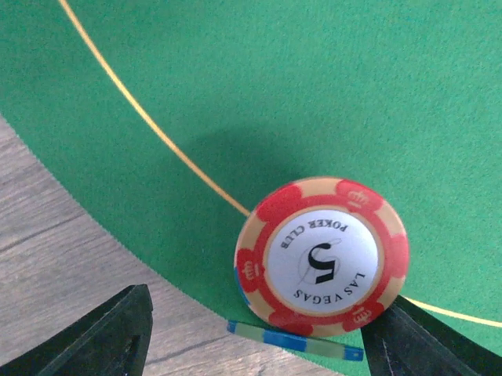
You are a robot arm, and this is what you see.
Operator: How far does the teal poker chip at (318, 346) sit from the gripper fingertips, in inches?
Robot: 1.0 inches
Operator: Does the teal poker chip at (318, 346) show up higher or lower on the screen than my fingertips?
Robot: lower
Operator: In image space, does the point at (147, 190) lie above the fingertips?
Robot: yes
